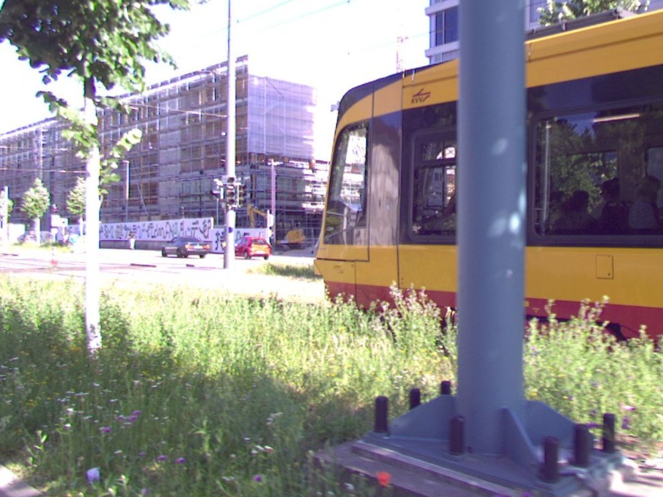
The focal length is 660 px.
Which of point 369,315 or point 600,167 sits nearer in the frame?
point 600,167

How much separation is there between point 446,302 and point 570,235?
174 centimetres

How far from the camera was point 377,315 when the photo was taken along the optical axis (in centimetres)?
805

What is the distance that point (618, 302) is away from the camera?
19.0ft

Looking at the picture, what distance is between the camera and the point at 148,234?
2923 inches

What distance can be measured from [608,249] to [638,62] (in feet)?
5.49

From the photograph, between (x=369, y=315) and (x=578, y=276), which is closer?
(x=578, y=276)

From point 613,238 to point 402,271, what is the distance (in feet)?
8.99

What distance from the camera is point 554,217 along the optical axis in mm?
6370

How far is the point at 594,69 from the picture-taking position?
592 cm

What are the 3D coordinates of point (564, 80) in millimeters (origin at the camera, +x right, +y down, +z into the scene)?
(2280, -1590, 6185)

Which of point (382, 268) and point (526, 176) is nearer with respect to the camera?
point (526, 176)

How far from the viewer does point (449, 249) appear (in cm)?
731

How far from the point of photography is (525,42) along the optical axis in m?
2.90

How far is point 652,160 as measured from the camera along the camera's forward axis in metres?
5.88

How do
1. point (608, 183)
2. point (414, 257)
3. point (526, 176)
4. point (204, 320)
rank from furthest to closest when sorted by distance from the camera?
1. point (204, 320)
2. point (414, 257)
3. point (608, 183)
4. point (526, 176)

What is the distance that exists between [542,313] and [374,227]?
2831 mm

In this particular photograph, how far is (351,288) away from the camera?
8.61 metres

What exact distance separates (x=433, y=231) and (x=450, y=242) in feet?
0.82

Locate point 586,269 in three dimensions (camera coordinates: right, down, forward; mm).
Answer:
(2404, 195, 6008)

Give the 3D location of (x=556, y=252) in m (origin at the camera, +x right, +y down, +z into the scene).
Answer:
(2.19, 0.05, 6.25)

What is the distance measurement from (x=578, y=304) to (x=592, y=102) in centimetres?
188

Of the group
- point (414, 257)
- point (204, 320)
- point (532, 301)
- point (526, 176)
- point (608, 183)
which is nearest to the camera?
point (526, 176)
